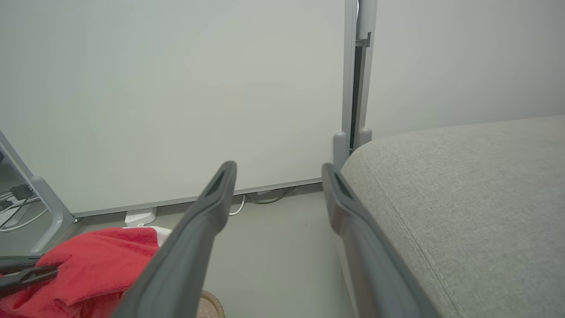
Checking: how far is the spot at (x=185, y=141) from my camera right now?
(a) 5 inches
(b) 24 inches
(c) 11 inches
-> b
Which is at less depth: the spot at (x=128, y=145) or the spot at (x=239, y=289)?
(a) the spot at (x=239, y=289)
(b) the spot at (x=128, y=145)
-> a
Let me know the depth of the spot at (x=221, y=139).
(a) 16 inches
(b) 25 inches
-> b
If I'm looking through this camera, how far away is the spot at (x=222, y=276)?
(a) 43 inches
(b) 11 inches
(c) 22 inches
-> c
Checking: how far is the spot at (x=214, y=186) from my camera right now?
(a) 2 inches
(b) 4 inches
-> b
Depth estimate for the spot at (x=459, y=138), please.
(a) 19 inches
(b) 13 inches
-> b
Please give distance of the spot at (x=185, y=141) from the spot at (x=239, y=289).
(a) 24 inches
(b) 16 inches
-> b
Taking depth into account, what's the distance between the spot at (x=128, y=145) and the spot at (x=222, y=276)?
(a) 17 inches
(b) 38 inches
-> a
